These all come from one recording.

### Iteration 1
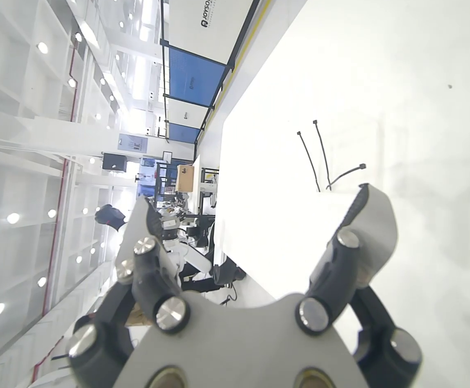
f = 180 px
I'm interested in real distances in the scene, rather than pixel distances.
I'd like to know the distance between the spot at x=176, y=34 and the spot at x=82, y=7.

Approximately 266 centimeters.

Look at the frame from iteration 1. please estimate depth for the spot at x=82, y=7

348 centimeters.

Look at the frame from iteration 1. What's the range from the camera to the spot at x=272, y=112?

It's roughly 45 centimeters from the lens.


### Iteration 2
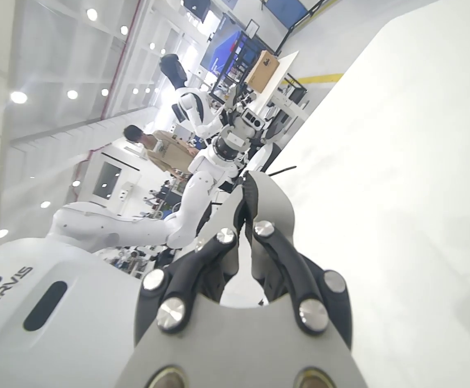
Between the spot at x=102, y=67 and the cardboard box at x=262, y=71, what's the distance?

Estimated: 411 centimeters.

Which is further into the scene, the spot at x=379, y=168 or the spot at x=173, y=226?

The spot at x=173, y=226 is deeper.

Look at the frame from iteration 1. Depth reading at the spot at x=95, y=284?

506 centimeters, roughly.


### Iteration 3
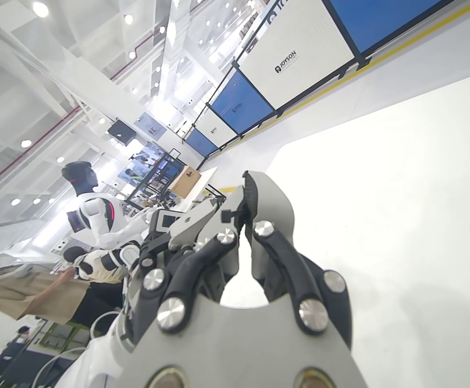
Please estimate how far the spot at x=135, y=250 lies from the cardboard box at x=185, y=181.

Close to 84 centimeters.

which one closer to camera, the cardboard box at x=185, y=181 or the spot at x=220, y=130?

The cardboard box at x=185, y=181 is in front.

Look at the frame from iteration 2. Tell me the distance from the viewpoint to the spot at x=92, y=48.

Roughly 365 centimeters.

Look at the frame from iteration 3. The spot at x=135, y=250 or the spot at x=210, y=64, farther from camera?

The spot at x=210, y=64 is more distant.


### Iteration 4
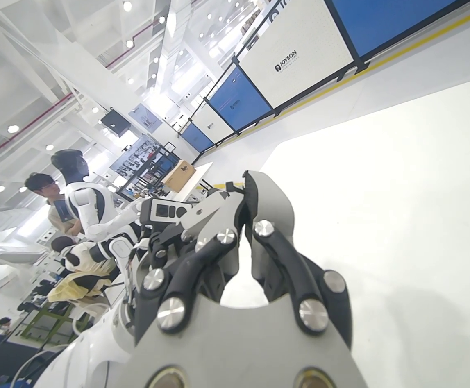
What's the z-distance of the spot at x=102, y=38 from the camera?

That's 368 centimeters.


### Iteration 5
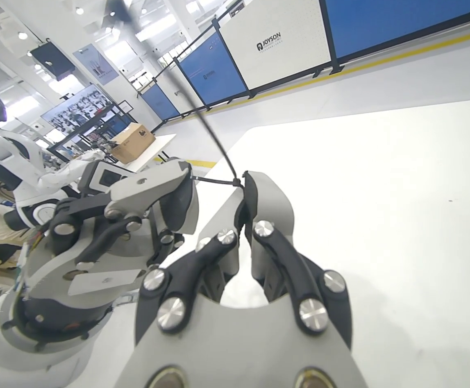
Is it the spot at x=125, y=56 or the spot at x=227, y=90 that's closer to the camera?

The spot at x=227, y=90, I think.

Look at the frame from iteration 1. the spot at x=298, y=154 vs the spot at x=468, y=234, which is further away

The spot at x=298, y=154 sits farther back.

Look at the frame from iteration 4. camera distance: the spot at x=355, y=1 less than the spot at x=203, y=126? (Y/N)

Y

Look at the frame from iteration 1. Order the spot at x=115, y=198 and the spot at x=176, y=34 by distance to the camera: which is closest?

The nearer one is the spot at x=176, y=34.

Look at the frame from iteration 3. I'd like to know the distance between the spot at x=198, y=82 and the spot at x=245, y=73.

315 centimeters

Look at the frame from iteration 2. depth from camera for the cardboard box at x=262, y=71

164 centimeters, roughly.

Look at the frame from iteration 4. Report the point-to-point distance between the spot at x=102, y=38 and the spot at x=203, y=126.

I'd say 235 centimeters.

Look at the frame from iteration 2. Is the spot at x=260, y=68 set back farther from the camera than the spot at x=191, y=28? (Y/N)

N

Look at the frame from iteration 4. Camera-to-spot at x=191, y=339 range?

The camera is 6 centimeters from the spot at x=191, y=339.

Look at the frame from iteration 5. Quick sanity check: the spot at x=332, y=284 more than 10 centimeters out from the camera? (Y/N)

N

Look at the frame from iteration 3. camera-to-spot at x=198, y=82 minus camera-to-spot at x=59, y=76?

The spot at x=198, y=82 sits 223 centimeters further back.

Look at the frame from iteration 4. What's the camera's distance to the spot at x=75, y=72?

Close to 315 centimeters.

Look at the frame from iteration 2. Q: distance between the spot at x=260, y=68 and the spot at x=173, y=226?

Around 167 centimeters.

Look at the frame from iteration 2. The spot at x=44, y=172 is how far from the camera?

Looks like 404 centimeters.

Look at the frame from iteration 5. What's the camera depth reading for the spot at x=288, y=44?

Around 205 centimeters.

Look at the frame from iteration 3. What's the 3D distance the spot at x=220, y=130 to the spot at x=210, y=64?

Around 219 centimeters.

